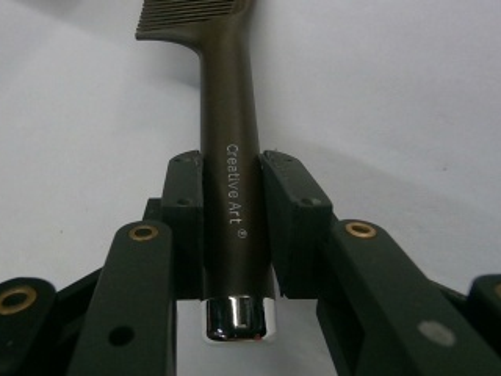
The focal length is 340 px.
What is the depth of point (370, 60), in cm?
13.0
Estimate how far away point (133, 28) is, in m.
0.179
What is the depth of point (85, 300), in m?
0.068
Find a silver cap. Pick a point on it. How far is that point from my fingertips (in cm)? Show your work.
Where the fingertips would meet: pixel (234, 207), depth ≈ 11.2 cm
Silver cap: pixel (238, 317), depth ≈ 7.7 cm
Ahead = object depth - fingertip depth = 7.7 - 11.2 = -3.5 cm
Right of the fingertips ≈ -0.2 cm
Down from the fingertips ≈ 2.3 cm
Straight-line distance = √(ahead² + right² + down²) = √((-3.5)² + (-0.2)² + 2.3²) = 4.2 cm
